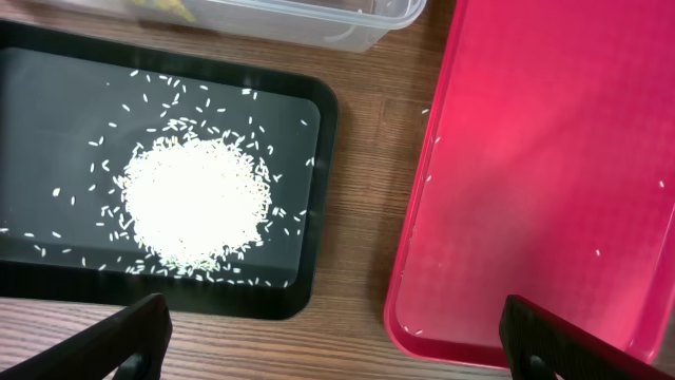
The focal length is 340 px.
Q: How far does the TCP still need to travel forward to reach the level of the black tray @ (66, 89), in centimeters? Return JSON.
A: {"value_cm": 19.6}
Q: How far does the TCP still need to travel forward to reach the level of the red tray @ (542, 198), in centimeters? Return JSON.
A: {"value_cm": 22.0}
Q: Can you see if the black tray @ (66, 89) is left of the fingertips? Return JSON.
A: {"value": true}
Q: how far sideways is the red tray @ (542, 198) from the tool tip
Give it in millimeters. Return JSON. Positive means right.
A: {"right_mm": 197}
